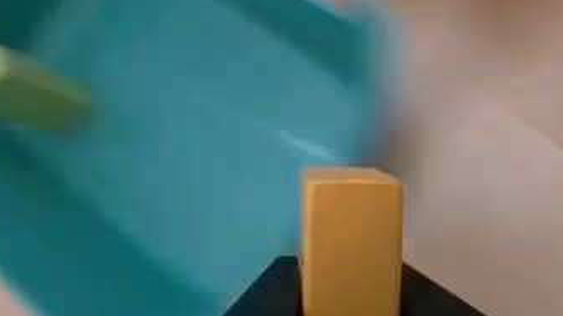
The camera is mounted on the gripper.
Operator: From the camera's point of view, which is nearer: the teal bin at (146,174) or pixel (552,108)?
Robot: pixel (552,108)
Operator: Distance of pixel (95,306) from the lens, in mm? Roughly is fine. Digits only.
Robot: 195
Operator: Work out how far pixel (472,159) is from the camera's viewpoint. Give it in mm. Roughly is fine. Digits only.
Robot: 220
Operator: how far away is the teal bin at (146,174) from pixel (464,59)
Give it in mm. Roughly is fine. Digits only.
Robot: 152
